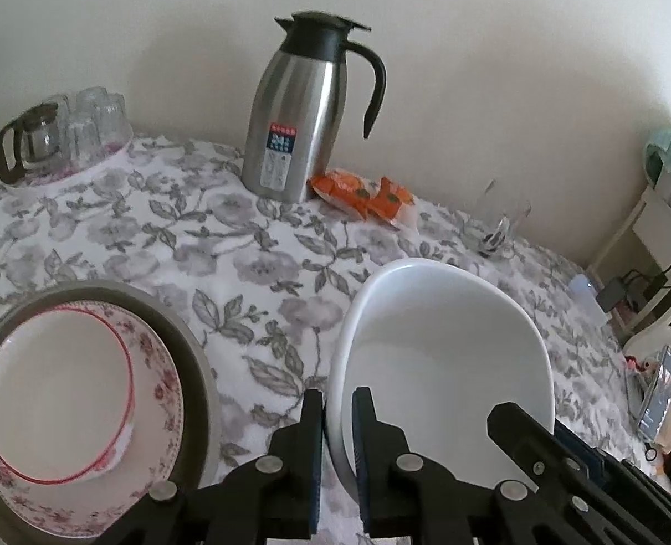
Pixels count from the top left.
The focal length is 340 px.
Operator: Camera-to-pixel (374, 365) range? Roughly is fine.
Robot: Estimated at 168 millimetres.
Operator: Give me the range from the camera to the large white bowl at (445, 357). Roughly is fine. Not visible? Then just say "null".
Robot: It's about 170 millimetres away.
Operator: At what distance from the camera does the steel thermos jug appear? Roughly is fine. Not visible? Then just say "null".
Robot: Depth: 408 millimetres.
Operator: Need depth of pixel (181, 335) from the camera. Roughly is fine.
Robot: I'd estimate 227 millimetres.
